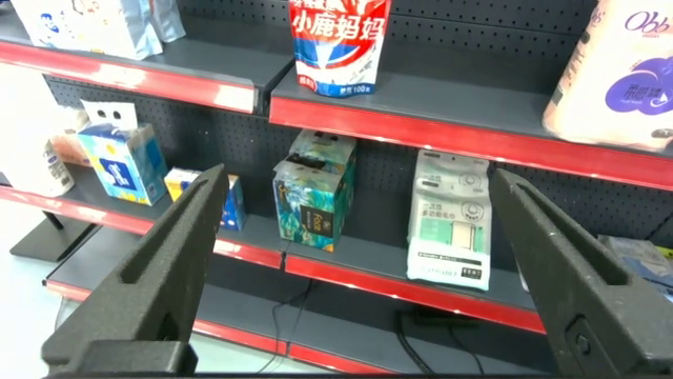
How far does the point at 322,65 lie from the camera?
0.507 m

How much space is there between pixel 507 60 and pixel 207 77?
545 millimetres

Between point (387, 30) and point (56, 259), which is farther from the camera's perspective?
point (56, 259)

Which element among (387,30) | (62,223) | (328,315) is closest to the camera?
(387,30)

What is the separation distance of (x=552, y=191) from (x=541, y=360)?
0.523m

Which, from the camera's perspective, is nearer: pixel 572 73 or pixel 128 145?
pixel 572 73

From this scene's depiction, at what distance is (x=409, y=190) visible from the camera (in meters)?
0.922

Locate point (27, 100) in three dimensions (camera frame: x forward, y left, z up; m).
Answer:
(0.984, 0.882, 0.280)

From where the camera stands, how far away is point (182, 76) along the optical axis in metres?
0.536

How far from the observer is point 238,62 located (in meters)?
0.578

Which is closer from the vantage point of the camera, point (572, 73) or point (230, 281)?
point (572, 73)

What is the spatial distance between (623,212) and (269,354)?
1001 millimetres

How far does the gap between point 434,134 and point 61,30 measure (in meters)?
0.613

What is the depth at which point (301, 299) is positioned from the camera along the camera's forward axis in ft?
3.494

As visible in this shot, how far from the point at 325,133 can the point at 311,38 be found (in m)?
0.299

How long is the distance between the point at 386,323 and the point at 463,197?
0.470 meters

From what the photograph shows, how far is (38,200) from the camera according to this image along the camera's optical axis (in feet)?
2.797

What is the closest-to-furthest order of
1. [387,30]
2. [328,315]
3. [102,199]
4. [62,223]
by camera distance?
[387,30] < [102,199] < [328,315] < [62,223]

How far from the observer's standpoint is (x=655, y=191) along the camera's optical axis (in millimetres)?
784

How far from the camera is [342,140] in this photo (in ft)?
2.541

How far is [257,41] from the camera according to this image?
2.173 ft

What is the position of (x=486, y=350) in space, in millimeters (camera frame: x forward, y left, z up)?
(1006, -442, -445)

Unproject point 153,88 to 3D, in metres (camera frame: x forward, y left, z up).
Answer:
(0.553, 0.294, 0.176)
